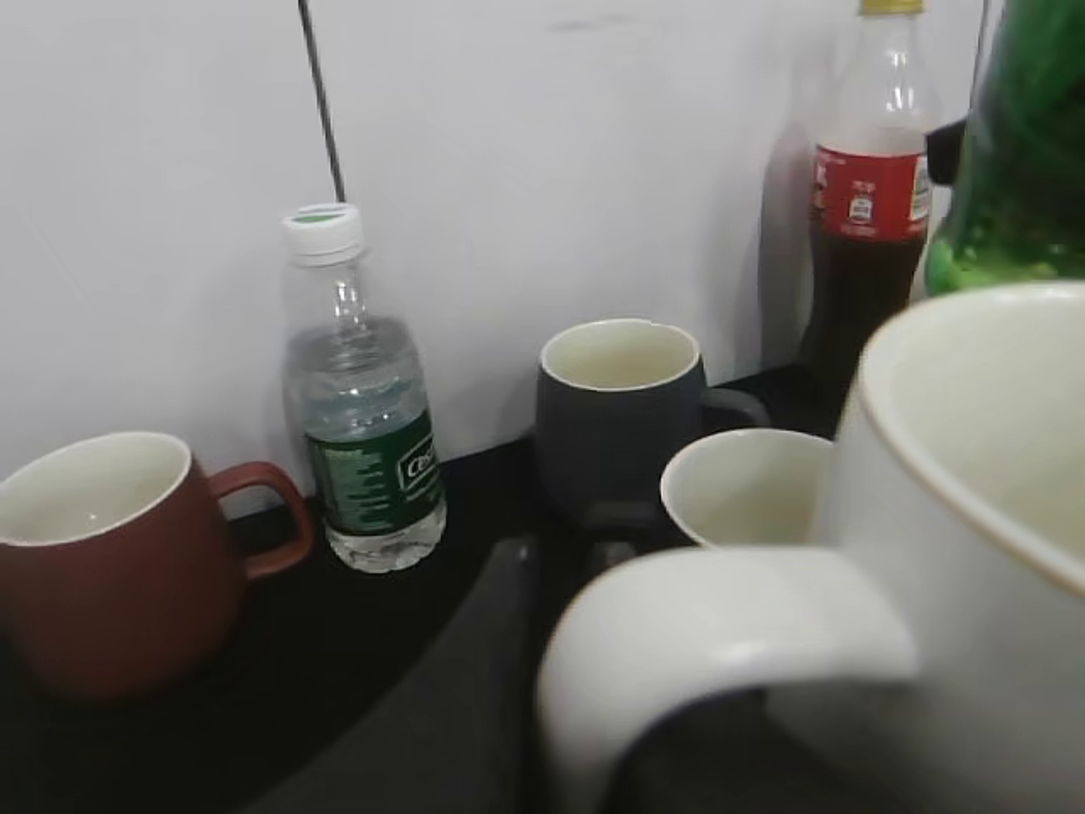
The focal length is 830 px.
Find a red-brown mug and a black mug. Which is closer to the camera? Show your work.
Red-brown mug: at (94, 560), depth ≈ 30.8 cm
Black mug: at (619, 416), depth ≈ 38.3 cm
Compare the depths: 30.8 < 38.3
Answer: red-brown mug
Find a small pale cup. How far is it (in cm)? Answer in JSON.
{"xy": [746, 482], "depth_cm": 33.3}
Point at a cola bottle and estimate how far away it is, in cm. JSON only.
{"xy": [863, 204], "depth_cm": 44.6}
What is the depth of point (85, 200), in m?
0.361
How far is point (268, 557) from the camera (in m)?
0.386
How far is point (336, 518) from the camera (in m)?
0.385
